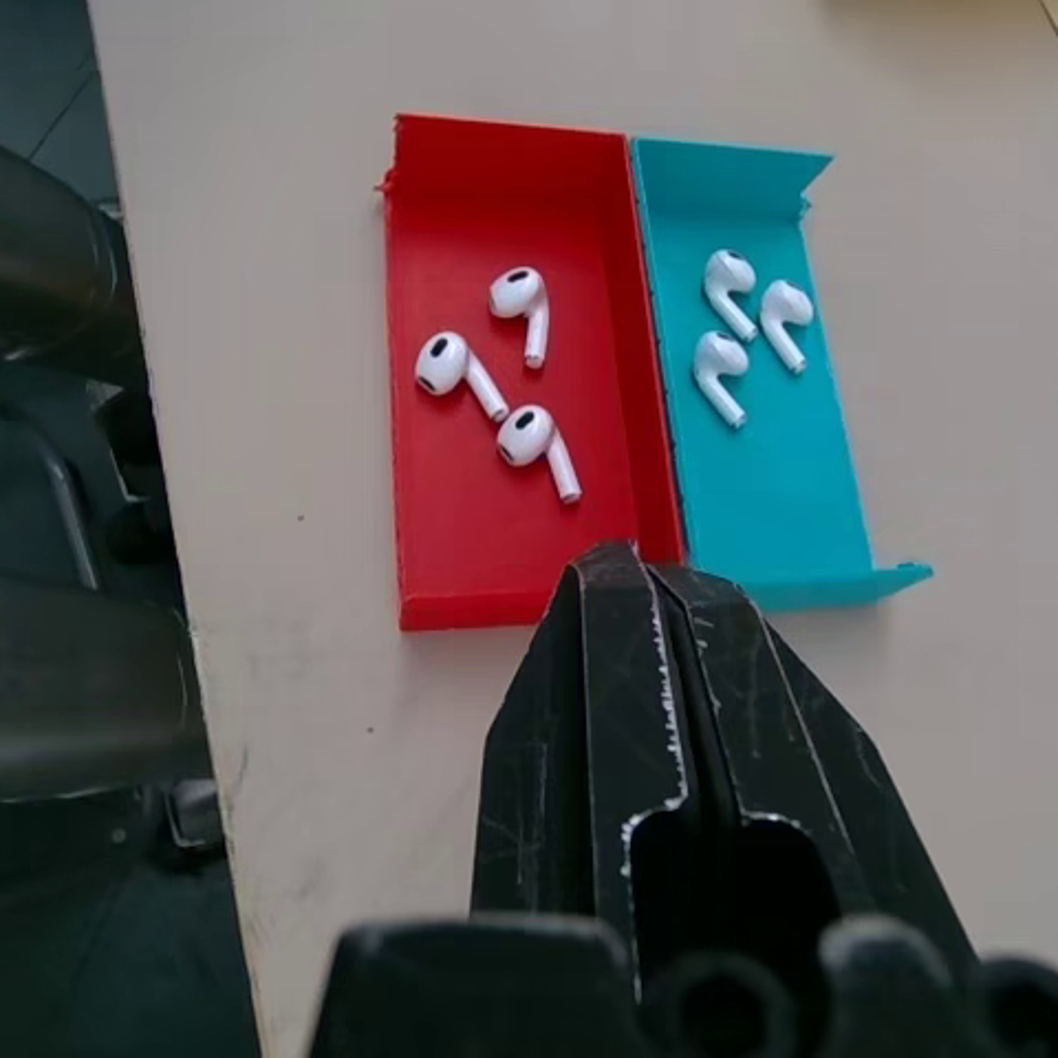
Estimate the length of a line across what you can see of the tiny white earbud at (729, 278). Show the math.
Real span: about 2.5 cm
Opposite edges: (728, 249), (731, 326)
Span in the image = sqrt((731 - 728)^2 + (326 - 249)^2) = 77 px
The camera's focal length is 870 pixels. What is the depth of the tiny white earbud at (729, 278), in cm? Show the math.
Depth = focal length * real span / span in the image = 870 * 2.5 / 77 = 28.2 cm
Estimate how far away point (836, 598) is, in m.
0.26
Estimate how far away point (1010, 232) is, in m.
0.34
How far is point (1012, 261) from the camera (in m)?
0.33
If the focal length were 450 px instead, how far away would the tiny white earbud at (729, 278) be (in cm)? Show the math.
Depth = focal length * real span / span in the image = 450 * 2.5 / 77 = 14.6 cm
